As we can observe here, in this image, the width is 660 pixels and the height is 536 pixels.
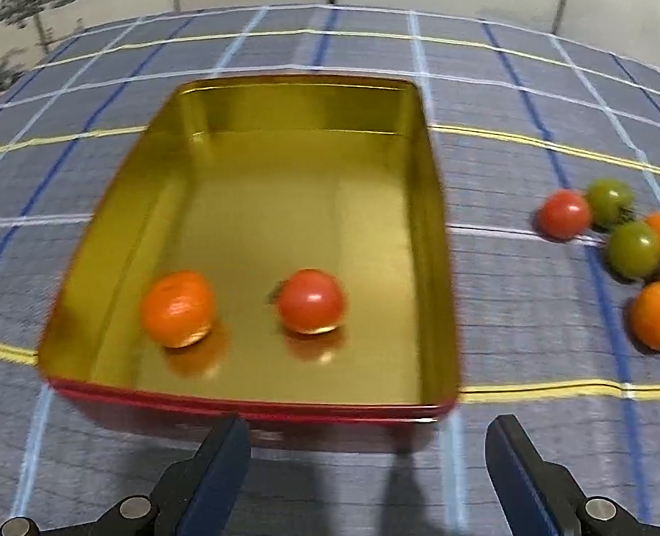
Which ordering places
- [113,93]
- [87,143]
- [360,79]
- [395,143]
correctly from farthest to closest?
[113,93]
[87,143]
[395,143]
[360,79]

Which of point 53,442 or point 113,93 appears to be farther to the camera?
point 113,93

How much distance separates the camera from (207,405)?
5.62 inches

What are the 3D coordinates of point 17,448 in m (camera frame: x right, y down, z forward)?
(-0.166, 0.088, 0.172)

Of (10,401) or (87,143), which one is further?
(87,143)

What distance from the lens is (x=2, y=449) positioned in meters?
0.170

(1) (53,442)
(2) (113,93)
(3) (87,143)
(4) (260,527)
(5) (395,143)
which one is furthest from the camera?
(2) (113,93)

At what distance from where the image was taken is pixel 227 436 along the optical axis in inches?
3.86

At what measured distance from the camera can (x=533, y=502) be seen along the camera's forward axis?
7.2cm

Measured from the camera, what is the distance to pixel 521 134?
0.333 metres

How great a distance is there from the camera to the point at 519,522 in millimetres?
78

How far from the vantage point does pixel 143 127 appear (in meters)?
0.345

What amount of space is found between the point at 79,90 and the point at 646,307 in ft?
1.843

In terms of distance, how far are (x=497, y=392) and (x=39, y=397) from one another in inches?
9.37

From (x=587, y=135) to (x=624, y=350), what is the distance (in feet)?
0.756

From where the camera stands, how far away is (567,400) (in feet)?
0.609

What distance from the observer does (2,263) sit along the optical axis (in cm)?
25.2

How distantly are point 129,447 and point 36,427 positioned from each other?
60 mm

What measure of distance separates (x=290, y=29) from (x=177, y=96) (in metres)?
0.267

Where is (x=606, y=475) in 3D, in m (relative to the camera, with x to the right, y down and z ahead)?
(0.130, 0.096, 0.159)

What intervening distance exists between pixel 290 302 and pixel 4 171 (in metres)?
0.339

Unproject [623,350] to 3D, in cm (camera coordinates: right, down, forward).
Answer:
(16.4, 4.4, 20.2)

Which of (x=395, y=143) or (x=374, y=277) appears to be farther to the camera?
(x=395, y=143)
